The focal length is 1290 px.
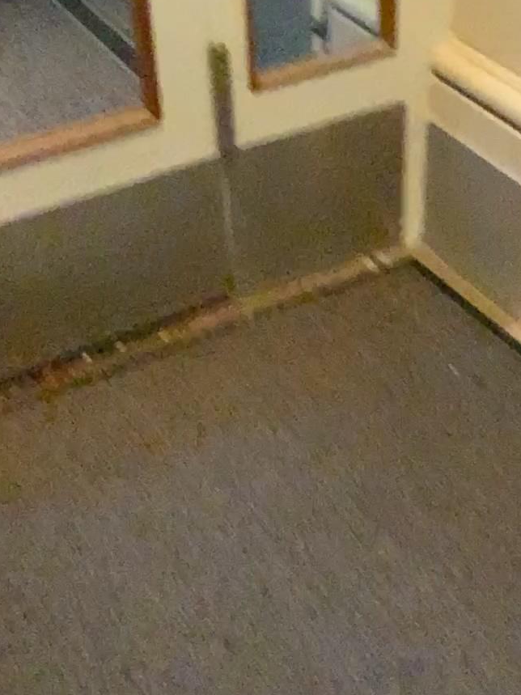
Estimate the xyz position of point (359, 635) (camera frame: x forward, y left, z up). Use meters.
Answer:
(1.77, -0.14, -0.39)

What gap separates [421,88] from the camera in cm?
230

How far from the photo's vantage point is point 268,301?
2.36m

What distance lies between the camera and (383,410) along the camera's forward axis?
214 centimetres

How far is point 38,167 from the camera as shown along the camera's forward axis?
208 centimetres

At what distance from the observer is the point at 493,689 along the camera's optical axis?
1.68 m

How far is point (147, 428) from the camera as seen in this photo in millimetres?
2133

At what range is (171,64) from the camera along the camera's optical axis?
6.79 ft

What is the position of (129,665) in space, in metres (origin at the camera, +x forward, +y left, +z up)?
(1.75, 0.17, -0.42)

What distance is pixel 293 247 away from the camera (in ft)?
7.97

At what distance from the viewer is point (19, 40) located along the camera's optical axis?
349cm
